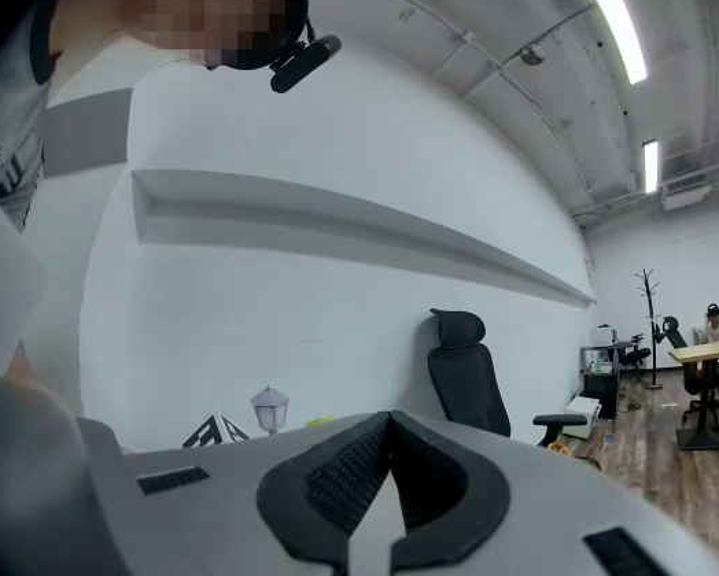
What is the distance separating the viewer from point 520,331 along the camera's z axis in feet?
3.867

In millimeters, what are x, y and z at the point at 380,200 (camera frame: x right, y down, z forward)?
(67, -298, 683)

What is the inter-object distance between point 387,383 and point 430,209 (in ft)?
2.304

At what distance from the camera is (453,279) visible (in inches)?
38.37

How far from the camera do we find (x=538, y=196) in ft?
5.334

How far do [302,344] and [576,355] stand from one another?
11.360ft

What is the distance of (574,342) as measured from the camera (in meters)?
1.818

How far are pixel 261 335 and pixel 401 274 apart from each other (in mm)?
567

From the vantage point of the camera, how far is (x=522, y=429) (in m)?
1.009

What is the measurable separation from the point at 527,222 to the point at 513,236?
15.83 inches

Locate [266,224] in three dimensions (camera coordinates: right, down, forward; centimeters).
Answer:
(-31.2, -21.6, 67.6)

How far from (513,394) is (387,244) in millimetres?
1257

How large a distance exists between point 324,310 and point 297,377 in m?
0.232

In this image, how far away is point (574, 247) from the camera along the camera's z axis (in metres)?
2.072

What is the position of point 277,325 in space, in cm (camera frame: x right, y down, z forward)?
(-25.2, 11.2, 61.8)

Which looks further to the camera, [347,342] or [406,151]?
[406,151]

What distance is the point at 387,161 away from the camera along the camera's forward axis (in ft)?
2.462

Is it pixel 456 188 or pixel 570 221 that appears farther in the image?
pixel 570 221

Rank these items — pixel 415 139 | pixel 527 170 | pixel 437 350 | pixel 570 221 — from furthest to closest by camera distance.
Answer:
1. pixel 570 221
2. pixel 527 170
3. pixel 415 139
4. pixel 437 350

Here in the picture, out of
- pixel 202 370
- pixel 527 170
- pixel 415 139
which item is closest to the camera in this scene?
pixel 202 370

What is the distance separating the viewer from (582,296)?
2080 mm

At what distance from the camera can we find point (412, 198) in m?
0.751

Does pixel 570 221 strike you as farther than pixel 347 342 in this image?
Yes
